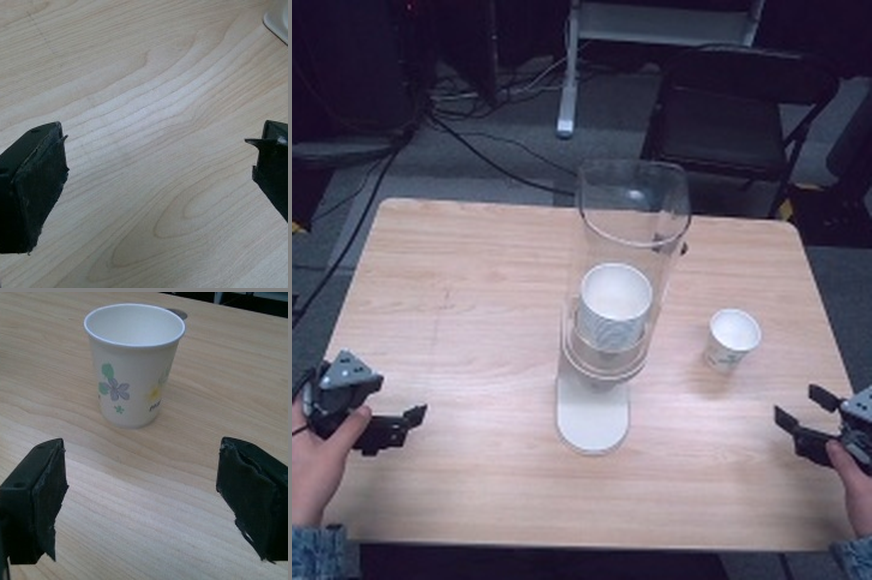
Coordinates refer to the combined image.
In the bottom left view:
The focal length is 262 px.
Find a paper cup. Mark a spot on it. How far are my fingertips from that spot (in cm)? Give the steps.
Where the fingertips would meet: pixel (141, 450), depth: about 11.2 cm
Paper cup: pixel (135, 364), depth: about 17.7 cm
Ahead = object depth - fingertip depth = 17.7 - 11.2 = 6.5 cm
Right of the fingertips: about 0.1 cm
Down from the fingertips: about -5.5 cm
Straight-line distance = sqrt(ahead^2 + right^2 + down^2) = sqrt(6.5^2 + 0.1^2 + (-5.5)^2) = 8.5 cm
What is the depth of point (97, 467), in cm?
19.8
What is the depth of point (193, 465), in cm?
20.3
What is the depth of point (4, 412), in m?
0.24
